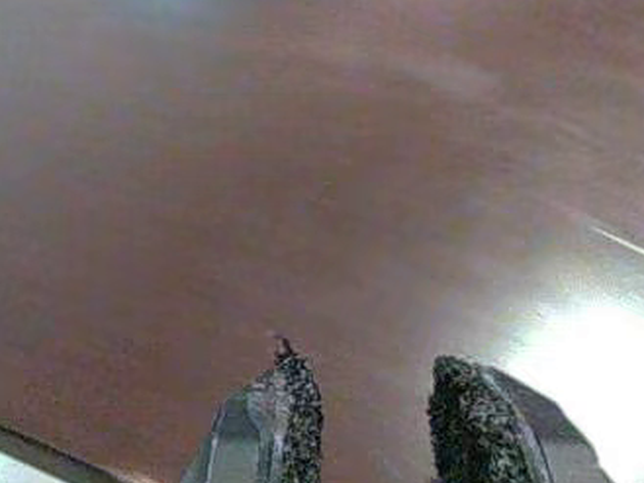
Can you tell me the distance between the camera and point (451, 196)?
0.163 m

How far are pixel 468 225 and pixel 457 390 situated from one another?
74mm

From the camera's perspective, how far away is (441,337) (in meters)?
0.139

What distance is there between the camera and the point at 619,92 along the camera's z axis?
178mm

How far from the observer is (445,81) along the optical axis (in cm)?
19.1

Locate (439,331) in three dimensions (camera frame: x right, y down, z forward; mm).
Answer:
(20, 16, 140)

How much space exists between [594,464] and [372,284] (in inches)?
2.99

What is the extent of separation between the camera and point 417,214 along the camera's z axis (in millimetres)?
161

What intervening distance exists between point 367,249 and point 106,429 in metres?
0.059

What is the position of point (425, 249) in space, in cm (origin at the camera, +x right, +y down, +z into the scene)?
(2.0, 0.2, 15.4)

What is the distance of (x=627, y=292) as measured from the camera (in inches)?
5.53

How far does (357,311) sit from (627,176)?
0.061 metres

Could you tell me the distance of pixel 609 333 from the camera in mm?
135

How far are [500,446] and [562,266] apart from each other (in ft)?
0.241

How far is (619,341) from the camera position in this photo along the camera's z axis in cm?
13.4

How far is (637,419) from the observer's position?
0.406 ft

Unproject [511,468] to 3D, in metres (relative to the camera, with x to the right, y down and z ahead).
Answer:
(0.019, 0.022, 0.077)

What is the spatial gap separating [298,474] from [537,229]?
0.086 m
